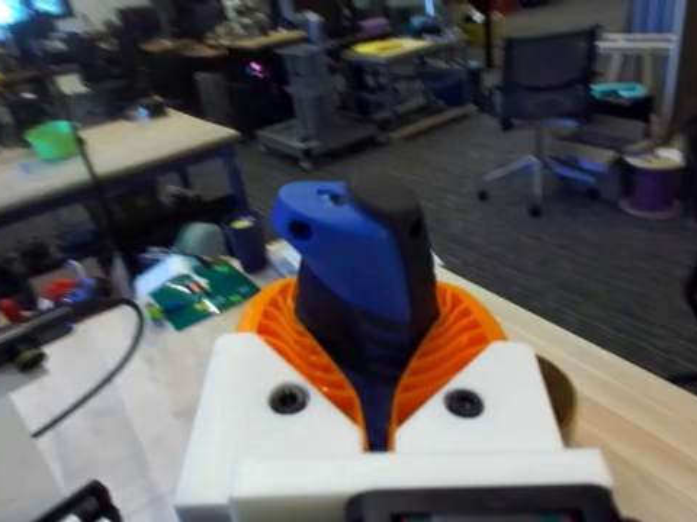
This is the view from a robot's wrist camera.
(1) Could you estimate how far point [265, 173] is from the camera?
(A) 9.3 feet
(B) 6.3 feet
(C) 20.0 feet
(D) 13.6 feet
Solution: D
(2) how far away is point [639, 418] from the camera in this shot
(A) 1.9 feet
(B) 1.3 feet
Solution: A
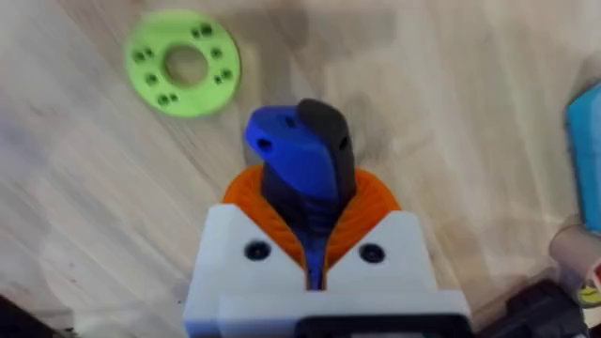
(3) Could you estimate how far point [289, 89] is from the camera?
(A) 2.0 feet
(B) 1.1 feet
Solution: B
(4) how far away is point [42, 35] from the camera in this shot
(A) 0.2 feet
(B) 0.4 feet
(C) 0.9 feet
Solution: C
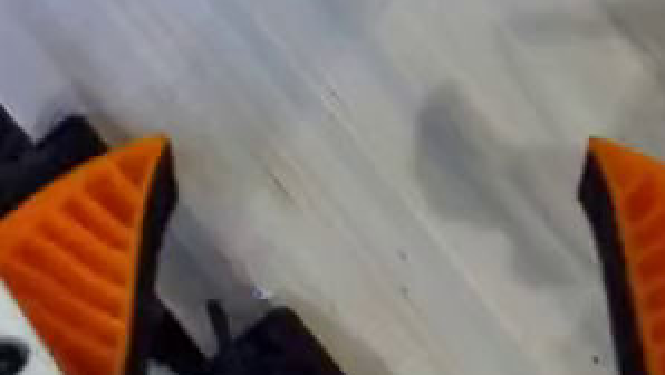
(5) Could you estimate how far point [465, 239] is from the camera?
(A) 3.1 feet
(B) 4.4 feet
(C) 2.1 feet
(D) 1.5 feet
Solution: D
(6) how far away is point [483, 119] from the camera in this shot
(A) 2.4 feet
(B) 4.1 feet
(C) 1.4 feet
(D) 0.8 feet
Solution: C
